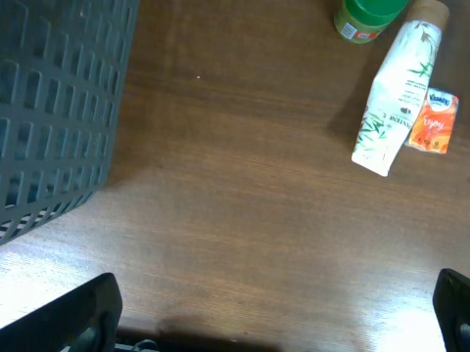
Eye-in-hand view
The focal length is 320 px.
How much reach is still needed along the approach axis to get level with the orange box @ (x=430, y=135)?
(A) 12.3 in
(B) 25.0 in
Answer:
(A) 12.3 in
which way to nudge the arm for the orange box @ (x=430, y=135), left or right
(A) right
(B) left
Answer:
(A) right
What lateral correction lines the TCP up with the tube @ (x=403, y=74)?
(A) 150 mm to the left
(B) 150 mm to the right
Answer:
(B) 150 mm to the right
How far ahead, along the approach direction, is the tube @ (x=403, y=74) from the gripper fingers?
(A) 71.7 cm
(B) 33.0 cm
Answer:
(B) 33.0 cm
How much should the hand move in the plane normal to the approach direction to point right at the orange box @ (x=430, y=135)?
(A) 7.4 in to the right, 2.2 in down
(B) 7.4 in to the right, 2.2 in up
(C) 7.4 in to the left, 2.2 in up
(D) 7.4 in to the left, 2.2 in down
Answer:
(A) 7.4 in to the right, 2.2 in down
